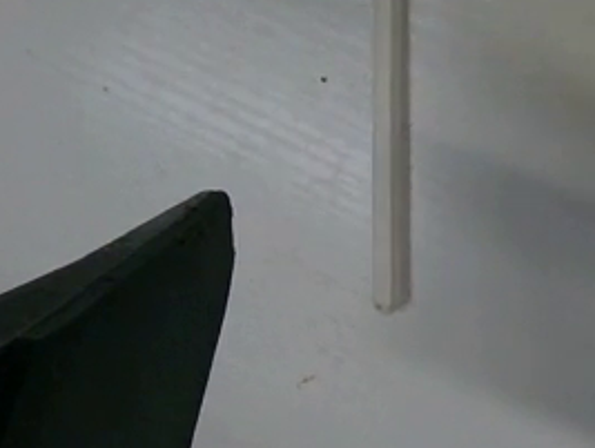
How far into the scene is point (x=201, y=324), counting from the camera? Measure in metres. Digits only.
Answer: 0.139
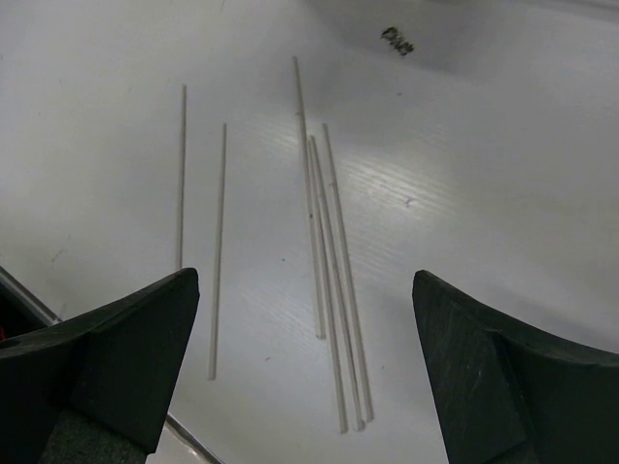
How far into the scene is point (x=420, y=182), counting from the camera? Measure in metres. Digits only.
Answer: 0.275
